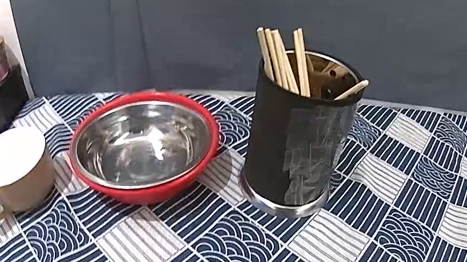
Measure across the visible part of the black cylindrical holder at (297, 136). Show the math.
True span ≈ 19.1 cm
Opposite edges: (287, 217), (314, 53)
Span in pixels = √((314 - 287)² + (217 - 53)²) = 166 px
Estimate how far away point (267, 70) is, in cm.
30.8
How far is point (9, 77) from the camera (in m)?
0.430
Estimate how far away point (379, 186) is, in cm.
43.8
